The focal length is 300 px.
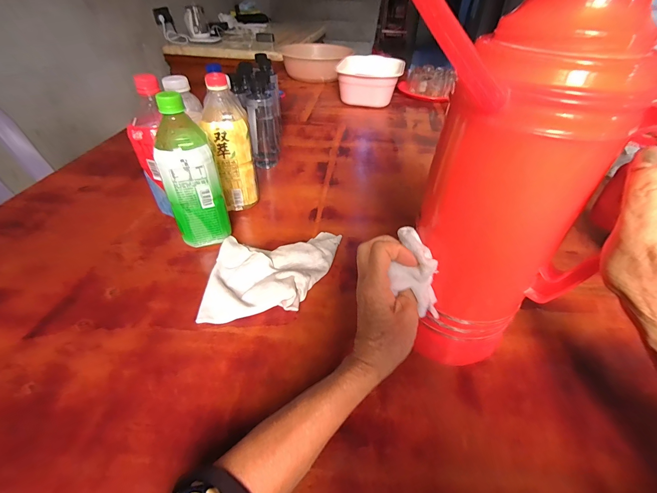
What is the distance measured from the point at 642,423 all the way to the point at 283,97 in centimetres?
120.6

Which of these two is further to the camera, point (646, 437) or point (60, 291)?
point (60, 291)

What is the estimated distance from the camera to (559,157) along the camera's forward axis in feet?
0.636

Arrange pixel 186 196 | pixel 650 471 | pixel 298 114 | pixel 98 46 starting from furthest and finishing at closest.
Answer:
1. pixel 98 46
2. pixel 298 114
3. pixel 186 196
4. pixel 650 471

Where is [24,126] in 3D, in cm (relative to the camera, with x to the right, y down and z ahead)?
(-140.2, -55.3, 140.0)

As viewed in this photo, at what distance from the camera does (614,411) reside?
320 millimetres

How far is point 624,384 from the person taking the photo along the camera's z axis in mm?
339

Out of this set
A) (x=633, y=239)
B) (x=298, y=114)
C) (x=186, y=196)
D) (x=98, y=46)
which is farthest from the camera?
(x=98, y=46)

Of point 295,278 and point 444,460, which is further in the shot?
point 295,278

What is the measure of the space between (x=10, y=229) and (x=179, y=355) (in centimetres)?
44.0

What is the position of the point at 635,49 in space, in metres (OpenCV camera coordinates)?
(0.176, -0.113, 0.174)

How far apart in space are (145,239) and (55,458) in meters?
0.311

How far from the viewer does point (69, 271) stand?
1.485 ft

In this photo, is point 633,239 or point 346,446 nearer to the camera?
point 633,239

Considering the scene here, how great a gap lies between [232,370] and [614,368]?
44.0cm

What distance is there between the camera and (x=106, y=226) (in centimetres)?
53.3

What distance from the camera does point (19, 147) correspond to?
0.863 metres

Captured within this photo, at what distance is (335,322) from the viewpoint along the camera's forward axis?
397 mm

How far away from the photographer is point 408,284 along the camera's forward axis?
294mm

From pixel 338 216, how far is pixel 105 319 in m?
0.379

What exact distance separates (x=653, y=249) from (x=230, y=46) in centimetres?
253.2

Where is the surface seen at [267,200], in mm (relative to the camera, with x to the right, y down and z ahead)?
(-121, -91, 607)

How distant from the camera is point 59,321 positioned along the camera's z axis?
1.278 ft
